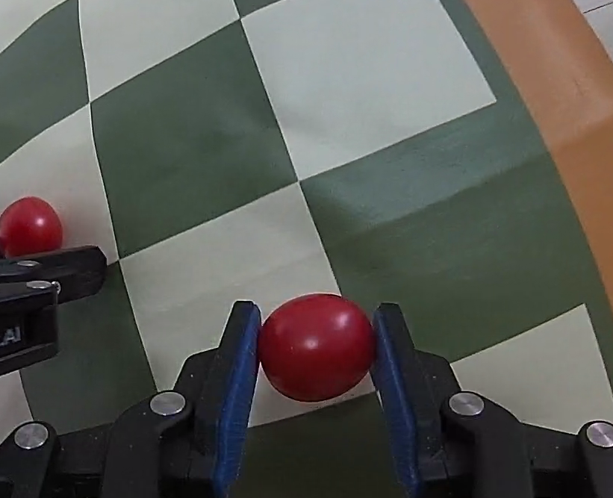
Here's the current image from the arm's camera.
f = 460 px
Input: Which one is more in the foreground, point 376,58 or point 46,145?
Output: point 376,58
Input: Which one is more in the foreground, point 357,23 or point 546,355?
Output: point 546,355
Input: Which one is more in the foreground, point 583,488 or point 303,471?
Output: point 583,488
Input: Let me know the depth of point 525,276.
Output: 5.4 in
